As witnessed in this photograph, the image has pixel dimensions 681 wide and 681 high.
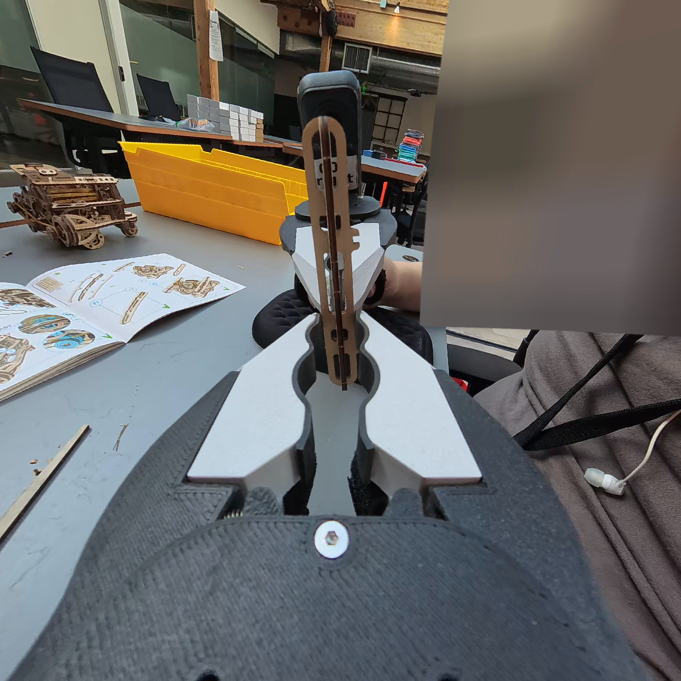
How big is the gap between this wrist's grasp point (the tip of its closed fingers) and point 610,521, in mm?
236

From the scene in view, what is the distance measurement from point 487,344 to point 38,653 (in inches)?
80.59

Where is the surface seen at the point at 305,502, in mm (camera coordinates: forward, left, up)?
(165, 20, -93)

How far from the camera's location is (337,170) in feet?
0.37

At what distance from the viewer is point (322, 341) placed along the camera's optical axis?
0.810 ft

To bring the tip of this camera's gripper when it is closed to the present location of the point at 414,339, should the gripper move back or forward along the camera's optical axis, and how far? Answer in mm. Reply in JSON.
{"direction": "forward", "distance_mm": 142}

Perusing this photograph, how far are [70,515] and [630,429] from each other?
34.9 cm

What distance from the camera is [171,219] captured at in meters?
0.51

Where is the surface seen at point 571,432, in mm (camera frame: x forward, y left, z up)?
(223, -181, -72)

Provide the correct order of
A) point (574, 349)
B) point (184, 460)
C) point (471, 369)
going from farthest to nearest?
point (471, 369), point (574, 349), point (184, 460)

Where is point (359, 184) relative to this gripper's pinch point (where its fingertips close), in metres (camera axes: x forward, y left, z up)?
(0.098, -0.017, 0.122)

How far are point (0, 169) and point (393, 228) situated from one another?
16.045ft

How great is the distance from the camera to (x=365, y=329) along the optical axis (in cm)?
11.7

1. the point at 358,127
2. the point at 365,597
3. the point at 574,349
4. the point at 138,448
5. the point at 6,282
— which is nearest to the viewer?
the point at 365,597

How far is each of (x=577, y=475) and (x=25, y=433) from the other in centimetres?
37.3

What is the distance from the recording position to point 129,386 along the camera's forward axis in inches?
8.17

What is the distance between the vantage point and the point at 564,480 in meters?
0.22

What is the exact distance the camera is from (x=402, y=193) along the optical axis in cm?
189.8

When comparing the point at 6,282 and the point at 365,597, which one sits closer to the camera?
the point at 365,597

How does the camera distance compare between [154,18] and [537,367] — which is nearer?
[537,367]

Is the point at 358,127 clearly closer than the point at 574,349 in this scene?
Yes

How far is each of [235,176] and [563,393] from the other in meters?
0.50

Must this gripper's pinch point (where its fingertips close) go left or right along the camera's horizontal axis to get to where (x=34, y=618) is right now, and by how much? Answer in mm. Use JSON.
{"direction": "left", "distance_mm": 119}

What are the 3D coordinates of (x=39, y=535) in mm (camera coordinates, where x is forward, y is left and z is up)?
(132, 139, -90)

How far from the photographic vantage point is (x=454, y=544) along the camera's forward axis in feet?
0.16

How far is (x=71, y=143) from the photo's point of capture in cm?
209.0

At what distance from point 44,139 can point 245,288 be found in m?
5.32
